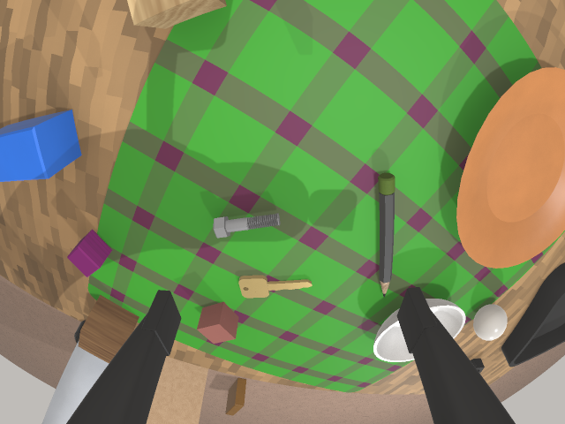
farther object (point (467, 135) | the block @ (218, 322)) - the block @ (218, 322)
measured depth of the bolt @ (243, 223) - 17.1 centimeters
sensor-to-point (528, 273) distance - 21.4 centimeters
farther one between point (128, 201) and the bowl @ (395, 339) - the bowl @ (395, 339)
